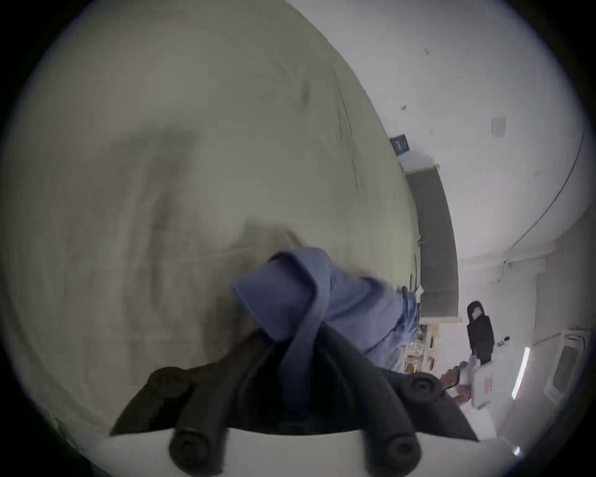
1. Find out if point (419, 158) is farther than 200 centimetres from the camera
no
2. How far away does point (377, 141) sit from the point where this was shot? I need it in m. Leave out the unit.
0.479
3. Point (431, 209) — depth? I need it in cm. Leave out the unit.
104.6
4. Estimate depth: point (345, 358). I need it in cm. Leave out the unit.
6.1
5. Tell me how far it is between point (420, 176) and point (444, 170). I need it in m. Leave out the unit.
0.322
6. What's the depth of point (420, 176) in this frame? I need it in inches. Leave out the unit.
45.8
